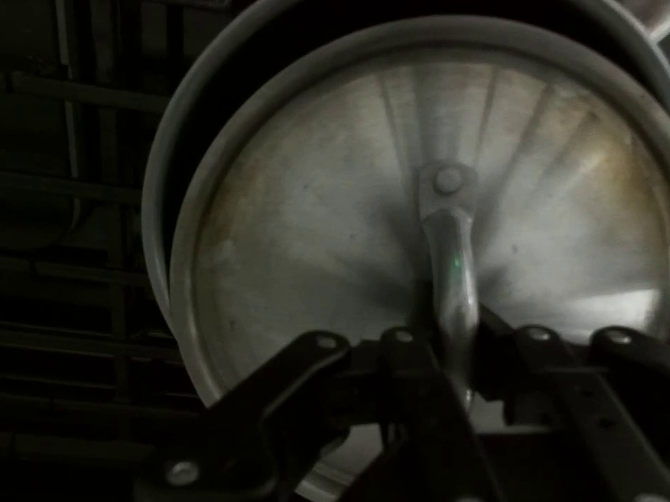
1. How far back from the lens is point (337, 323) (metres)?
0.175 m
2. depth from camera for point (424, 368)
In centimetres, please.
10.7 cm
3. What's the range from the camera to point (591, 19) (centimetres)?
16.5 cm
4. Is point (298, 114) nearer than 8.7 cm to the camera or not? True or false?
false
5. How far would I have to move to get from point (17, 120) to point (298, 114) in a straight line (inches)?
8.0 in
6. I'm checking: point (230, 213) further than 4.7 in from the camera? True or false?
true
